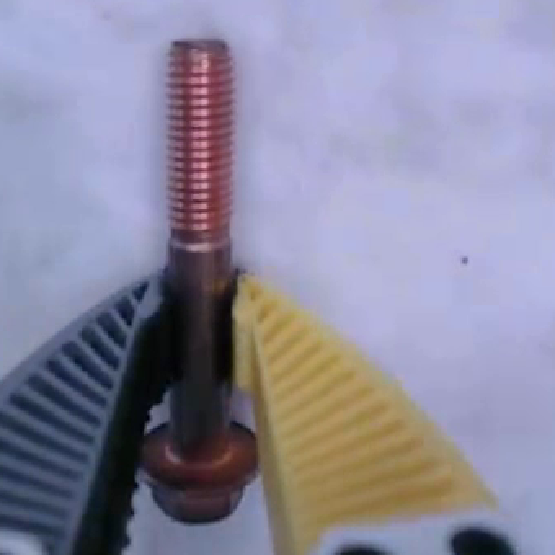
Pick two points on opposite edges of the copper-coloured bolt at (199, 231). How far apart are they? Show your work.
True size ≈ 7.7 cm
Opposite edges: (199, 39), (199, 521)
Apparent size = 521 − 39 = 482 px
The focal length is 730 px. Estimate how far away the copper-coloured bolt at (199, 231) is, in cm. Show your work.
Depth = focal length × true size ÷ apparent size = 730 × 7.7 ÷ 482 = 11.7 cm
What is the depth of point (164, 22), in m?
0.111
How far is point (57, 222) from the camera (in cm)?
12.4
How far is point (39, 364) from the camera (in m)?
0.101
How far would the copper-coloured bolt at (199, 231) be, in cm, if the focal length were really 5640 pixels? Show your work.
Depth = focal length × true size ÷ apparent size = 5640 × 7.7 ÷ 482 = 90.1 cm
